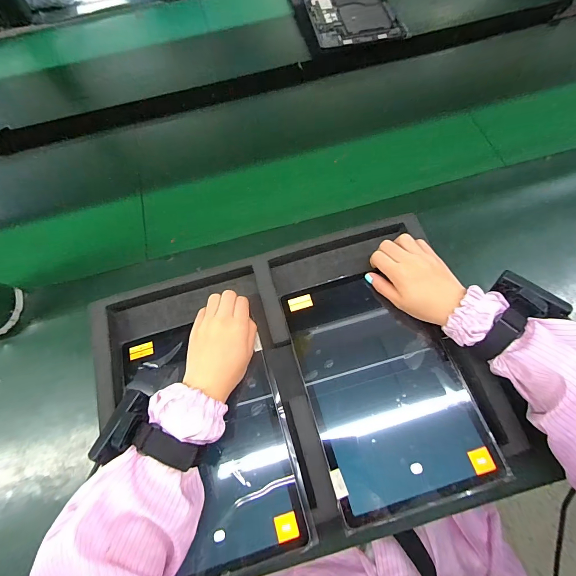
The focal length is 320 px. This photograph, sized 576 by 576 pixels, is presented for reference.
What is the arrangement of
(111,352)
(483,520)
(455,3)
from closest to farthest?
1. (111,352)
2. (483,520)
3. (455,3)

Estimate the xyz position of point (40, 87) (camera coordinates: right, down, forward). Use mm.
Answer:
(-586, -475, 765)

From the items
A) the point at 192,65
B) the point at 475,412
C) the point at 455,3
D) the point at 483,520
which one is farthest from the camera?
the point at 455,3

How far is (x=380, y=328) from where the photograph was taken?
38.5 centimetres

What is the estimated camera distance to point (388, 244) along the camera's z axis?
0.393 meters

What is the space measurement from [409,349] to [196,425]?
243 mm

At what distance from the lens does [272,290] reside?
0.402 metres

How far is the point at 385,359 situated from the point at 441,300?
91mm

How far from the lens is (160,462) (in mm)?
293

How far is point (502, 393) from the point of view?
0.336 metres

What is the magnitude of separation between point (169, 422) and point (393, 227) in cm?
34.9

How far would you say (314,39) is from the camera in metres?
0.627

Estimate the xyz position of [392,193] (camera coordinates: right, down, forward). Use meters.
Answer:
(0.159, -0.144, 0.484)

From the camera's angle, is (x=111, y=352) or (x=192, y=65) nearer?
(x=111, y=352)

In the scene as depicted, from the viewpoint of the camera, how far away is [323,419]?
0.346 meters

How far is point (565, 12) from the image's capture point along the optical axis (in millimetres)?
636

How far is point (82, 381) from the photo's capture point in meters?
0.417

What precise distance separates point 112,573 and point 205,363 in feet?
0.555

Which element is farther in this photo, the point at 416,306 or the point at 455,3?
the point at 455,3

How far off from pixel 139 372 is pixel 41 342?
0.172 metres

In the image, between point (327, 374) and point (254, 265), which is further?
point (254, 265)

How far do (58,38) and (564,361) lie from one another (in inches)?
44.31

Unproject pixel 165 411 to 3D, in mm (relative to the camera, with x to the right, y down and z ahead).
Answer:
(-115, 117, 304)
